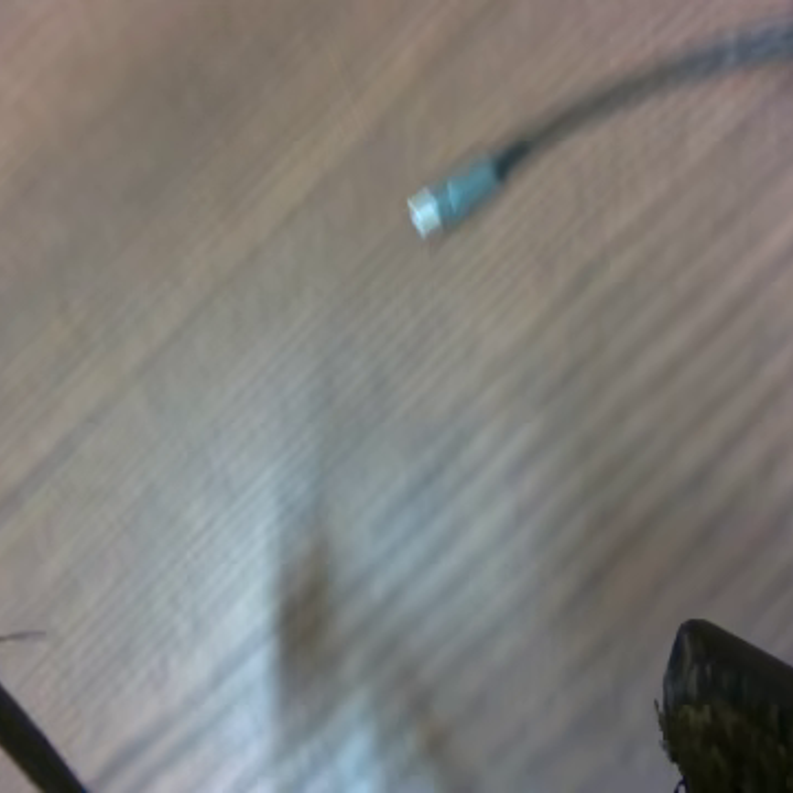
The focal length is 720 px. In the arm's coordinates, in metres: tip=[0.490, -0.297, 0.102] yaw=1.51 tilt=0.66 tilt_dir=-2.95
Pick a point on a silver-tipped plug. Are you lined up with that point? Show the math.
Silver-tipped plug: at (443, 205)
Spot straight below the gripper: (395, 600)
Offset right in the picture ≈ 0.016 m
Offset up in the picture ≈ 0.113 m
Picture right, in the arm's axes = (cos(yaw), sin(yaw)) = (cos(1.51), sin(1.51)) = (0.061, 0.998)
Picture up, in the arm's axes = (-sin(yaw), cos(yaw)) = (-0.998, 0.061)
Move = offset right × picture right + offset up × picture up = 0.016 × (0.061, 0.998) + 0.113 × (-0.998, 0.061) = (-0.112, 0.023) m
New position = tip + move = (0.490, -0.297) + (-0.112, 0.023) = (0.378, -0.274) m
Distance to move = √((-0.112)² + 0.023²) = 0.114 m
Lined up (within 0.02 m)? 0.114 ≥ 0.02, so no
